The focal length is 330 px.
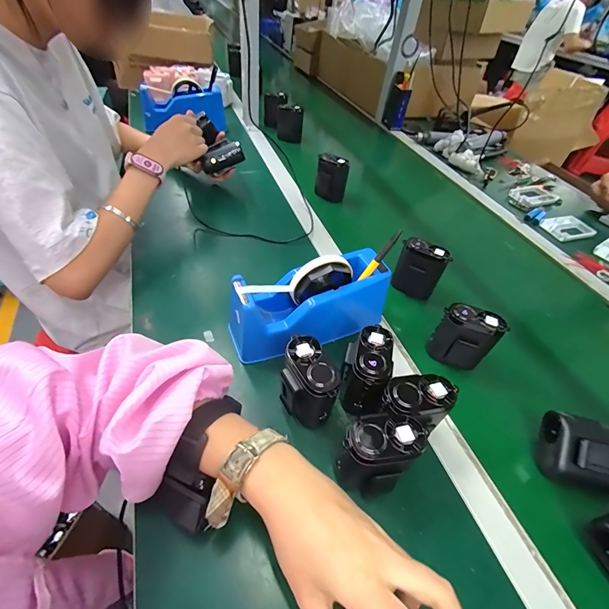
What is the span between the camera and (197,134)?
22.31 inches

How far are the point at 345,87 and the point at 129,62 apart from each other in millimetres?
854

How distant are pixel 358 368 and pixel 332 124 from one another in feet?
5.194

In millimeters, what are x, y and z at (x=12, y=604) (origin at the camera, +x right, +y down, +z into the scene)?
(-173, 178, 196)

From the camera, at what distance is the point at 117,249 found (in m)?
0.471

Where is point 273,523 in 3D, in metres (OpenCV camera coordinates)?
(-0.021, 0.148, 0.223)

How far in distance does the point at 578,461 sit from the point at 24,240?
25.19 inches

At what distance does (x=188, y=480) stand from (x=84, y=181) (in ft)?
1.587

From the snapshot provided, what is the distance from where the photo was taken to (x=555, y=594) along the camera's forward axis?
0.283m

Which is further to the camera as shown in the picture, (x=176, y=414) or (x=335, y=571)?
(x=176, y=414)

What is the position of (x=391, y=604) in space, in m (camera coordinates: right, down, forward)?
(0.050, 0.170, 0.188)

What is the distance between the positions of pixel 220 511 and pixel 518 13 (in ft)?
4.722

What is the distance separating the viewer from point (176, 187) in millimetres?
618

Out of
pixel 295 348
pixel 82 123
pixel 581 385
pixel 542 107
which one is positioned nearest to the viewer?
pixel 295 348

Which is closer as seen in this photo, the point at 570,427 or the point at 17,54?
the point at 570,427

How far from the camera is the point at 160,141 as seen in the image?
52.5 centimetres

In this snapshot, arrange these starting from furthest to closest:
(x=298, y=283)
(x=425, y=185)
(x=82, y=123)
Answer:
(x=425, y=185) → (x=82, y=123) → (x=298, y=283)

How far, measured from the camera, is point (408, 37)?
3.211 feet

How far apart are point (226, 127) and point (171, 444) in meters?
0.902

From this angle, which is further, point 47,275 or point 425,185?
point 425,185

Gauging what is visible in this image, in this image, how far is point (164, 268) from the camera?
524mm

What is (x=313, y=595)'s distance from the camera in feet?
0.675

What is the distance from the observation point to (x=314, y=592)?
0.206 metres
